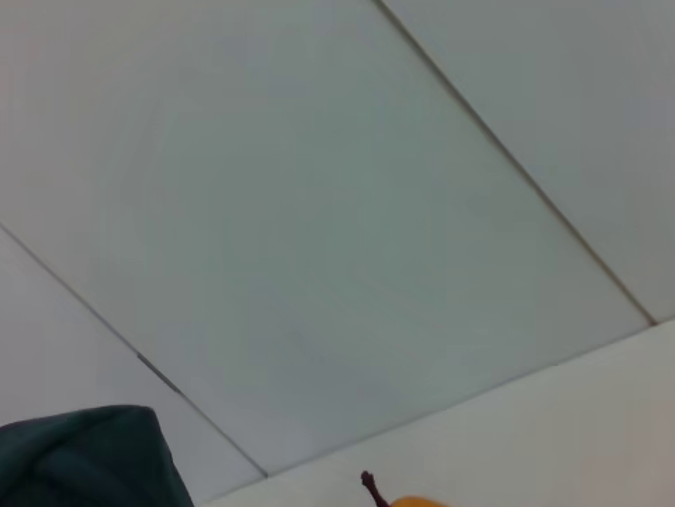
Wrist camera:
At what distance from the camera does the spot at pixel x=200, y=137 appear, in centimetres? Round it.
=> 50
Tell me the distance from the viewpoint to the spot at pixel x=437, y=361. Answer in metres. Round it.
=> 0.53
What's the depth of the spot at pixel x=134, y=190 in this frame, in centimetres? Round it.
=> 56
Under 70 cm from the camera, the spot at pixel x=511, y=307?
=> yes
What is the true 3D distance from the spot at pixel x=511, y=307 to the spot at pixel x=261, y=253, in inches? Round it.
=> 6
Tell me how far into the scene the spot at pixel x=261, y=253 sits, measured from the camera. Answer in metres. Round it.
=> 0.54
